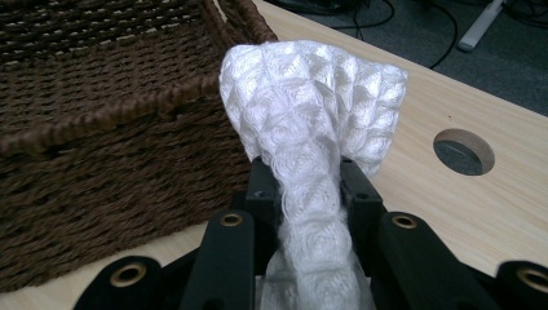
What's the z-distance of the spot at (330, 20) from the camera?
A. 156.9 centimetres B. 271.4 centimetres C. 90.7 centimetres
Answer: A. 156.9 centimetres
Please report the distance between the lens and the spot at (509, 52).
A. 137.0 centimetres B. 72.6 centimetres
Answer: A. 137.0 centimetres
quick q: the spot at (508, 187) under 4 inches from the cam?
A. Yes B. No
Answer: B. No
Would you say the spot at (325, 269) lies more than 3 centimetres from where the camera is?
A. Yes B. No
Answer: A. Yes
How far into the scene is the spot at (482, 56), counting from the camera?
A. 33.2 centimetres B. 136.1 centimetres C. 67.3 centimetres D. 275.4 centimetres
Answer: B. 136.1 centimetres
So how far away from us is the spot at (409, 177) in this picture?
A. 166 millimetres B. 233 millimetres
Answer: B. 233 millimetres
